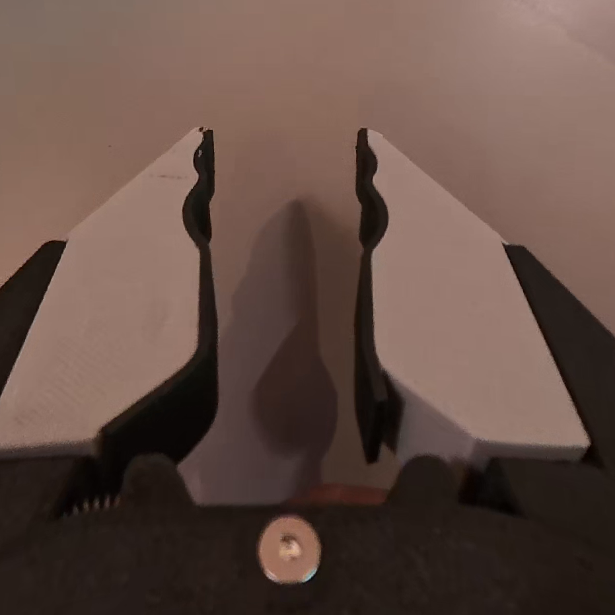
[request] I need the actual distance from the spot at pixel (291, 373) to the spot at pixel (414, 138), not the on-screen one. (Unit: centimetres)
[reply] 9.9 centimetres.
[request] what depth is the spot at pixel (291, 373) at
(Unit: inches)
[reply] 6.7 inches.
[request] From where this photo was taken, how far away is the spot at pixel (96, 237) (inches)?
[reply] 3.7 inches.
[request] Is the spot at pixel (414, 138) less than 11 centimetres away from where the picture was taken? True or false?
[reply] False.
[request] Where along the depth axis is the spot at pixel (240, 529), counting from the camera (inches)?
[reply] 2.3 inches.
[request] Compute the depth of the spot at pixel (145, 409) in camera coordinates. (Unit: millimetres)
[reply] 70 millimetres.
